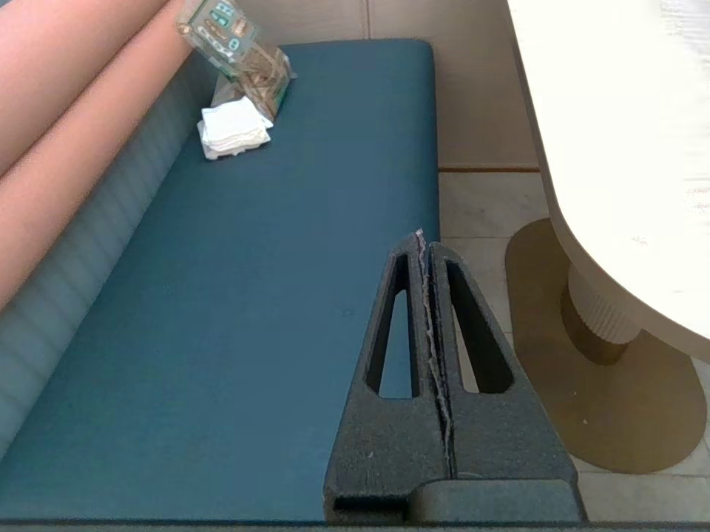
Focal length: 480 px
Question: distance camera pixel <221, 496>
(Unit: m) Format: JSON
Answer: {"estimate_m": 0.534}

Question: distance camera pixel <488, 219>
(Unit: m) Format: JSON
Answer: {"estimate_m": 1.507}

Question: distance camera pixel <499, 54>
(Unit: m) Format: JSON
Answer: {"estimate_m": 1.382}

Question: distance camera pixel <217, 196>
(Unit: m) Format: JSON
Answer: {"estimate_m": 0.907}

